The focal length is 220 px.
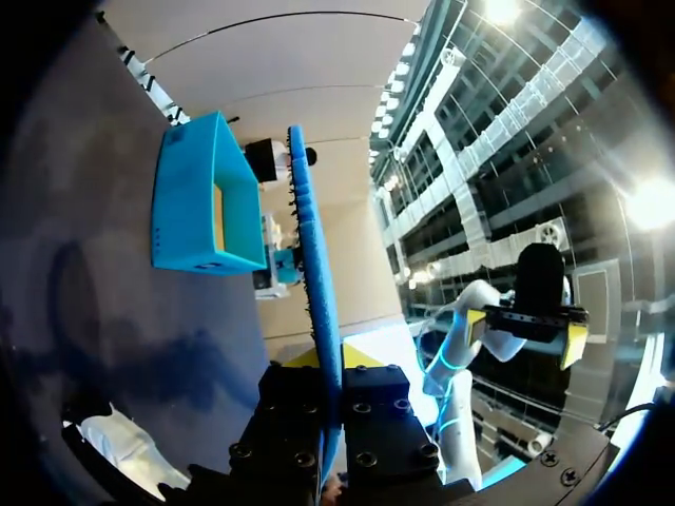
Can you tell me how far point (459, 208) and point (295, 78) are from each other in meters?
4.546

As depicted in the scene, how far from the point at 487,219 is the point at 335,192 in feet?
12.166

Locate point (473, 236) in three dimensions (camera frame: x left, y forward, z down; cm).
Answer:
(-307.5, 431.2, -48.8)

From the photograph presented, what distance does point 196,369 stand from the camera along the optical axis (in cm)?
36.0

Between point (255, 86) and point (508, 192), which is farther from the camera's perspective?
point (508, 192)

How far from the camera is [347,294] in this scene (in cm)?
237.5

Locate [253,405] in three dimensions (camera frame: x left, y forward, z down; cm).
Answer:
(27.3, 58.8, 48.9)

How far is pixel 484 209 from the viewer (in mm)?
4151

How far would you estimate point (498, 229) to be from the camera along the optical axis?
13.021ft

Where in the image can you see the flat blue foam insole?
[314, 286]

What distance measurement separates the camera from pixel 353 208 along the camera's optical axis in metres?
2.702

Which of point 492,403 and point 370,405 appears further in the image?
point 492,403

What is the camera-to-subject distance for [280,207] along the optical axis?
2.599 meters

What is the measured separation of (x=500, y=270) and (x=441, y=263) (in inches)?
69.69

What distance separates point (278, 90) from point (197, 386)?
1.953 metres

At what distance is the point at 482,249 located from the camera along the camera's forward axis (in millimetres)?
4120

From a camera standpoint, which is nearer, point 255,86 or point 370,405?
point 370,405

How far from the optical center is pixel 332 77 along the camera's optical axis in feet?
4.420
